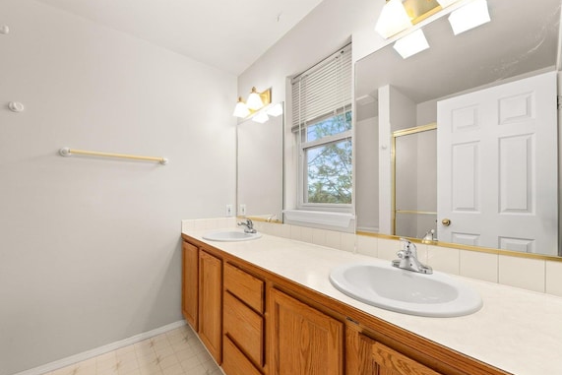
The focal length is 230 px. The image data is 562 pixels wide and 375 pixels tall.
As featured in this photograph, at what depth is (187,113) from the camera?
83.5 inches

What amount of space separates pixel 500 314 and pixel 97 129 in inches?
93.7

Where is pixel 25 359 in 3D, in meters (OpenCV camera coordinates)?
(-1.64, 1.10, 1.39)

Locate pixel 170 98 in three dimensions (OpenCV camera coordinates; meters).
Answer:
(-0.99, -0.79, 2.03)

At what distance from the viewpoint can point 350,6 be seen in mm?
1412

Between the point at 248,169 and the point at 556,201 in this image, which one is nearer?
the point at 556,201

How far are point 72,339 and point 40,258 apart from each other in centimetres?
61

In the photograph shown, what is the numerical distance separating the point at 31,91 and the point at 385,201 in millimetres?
2301

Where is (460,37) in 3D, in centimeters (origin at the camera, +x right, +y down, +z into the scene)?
(75, -63, 100)

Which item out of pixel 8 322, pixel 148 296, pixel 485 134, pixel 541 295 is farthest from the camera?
pixel 148 296

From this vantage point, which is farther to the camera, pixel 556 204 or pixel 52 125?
pixel 52 125

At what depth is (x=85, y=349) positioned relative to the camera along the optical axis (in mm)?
1582

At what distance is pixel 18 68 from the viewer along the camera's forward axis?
4.71 feet

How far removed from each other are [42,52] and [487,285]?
274cm

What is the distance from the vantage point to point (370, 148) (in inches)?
50.8

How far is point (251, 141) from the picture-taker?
7.36 feet

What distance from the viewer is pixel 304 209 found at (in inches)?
68.9

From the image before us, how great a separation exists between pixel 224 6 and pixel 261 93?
2.23 ft

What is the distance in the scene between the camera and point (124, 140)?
5.91ft

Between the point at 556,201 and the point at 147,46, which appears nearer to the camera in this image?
the point at 556,201

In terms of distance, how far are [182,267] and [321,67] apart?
1.99 meters

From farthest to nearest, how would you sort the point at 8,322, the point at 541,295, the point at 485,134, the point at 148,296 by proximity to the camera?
1. the point at 148,296
2. the point at 8,322
3. the point at 485,134
4. the point at 541,295

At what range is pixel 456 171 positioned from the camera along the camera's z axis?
3.20 ft
